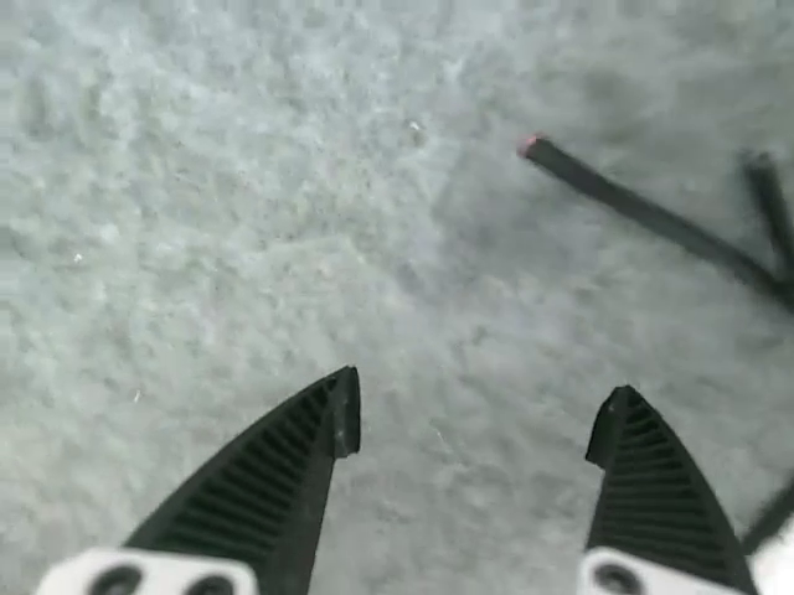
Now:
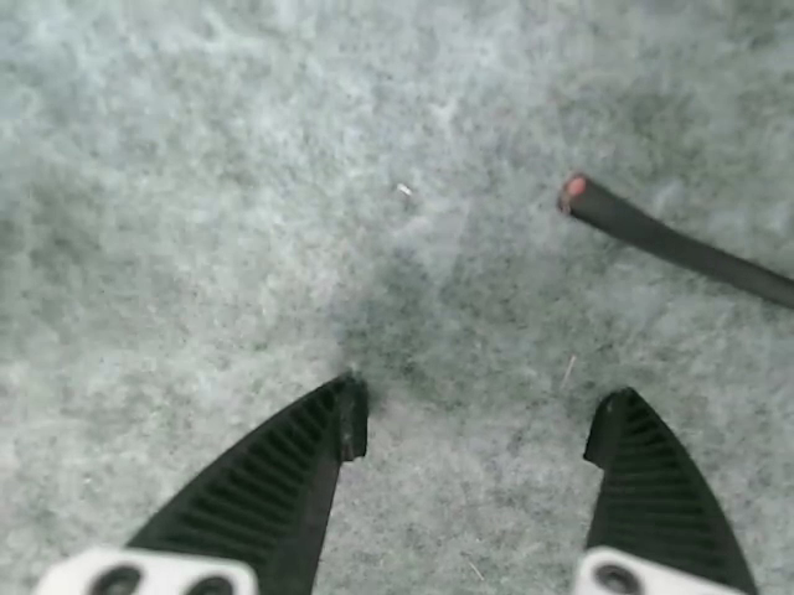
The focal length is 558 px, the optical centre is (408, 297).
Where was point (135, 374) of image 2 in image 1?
[196, 244]
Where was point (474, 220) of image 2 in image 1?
[465, 156]
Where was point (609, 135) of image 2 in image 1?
[577, 103]
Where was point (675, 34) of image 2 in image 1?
[638, 29]
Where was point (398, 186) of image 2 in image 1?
[411, 123]
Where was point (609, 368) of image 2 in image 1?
[556, 287]
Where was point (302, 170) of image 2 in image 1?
[340, 102]
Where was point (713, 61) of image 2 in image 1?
[665, 54]
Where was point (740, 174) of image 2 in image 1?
[675, 146]
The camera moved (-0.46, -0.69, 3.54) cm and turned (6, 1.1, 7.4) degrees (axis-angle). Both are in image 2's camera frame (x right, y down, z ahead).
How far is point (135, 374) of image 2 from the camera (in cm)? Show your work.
Same point in image 1: (196, 244)
Lens distortion: small
Corrected for the turn = (196, 244) rotated by (-6, -1.1, -7.4) degrees = (183, 331)
Parallax in x = 183 − 135 = 48 px
Pixels from centre = 183 − 408 = -225 px
Depth = (focal length × move right − pixels from centre × move ahead) ÷ parallax = (558 × (-0.46) − (-225) × 3.54) ÷ 48 = (-256.68 − (-796.5)) ÷ 48 = 539.82 ÷ 48 = 11.2 cm
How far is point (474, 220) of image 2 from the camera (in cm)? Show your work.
Same point in image 1: (465, 156)
Lens distortion: small
Corrected for the turn = (465, 156) rotated by (-6, -1.1, -7.4) degrees = (439, 211)
Parallax in x = 439 − 474 = -35 px
Pixels from centre = 439 − 408 = 31 px
Depth = (focal length × move right − pixels from centre × move ahead) ÷ parallax = (558 × (-0.46) − 31 × 3.54) ÷ (-35) = (-256.68 − 109.74) ÷ (-35) = -366.42 ÷ (-35) = 10.5 cm
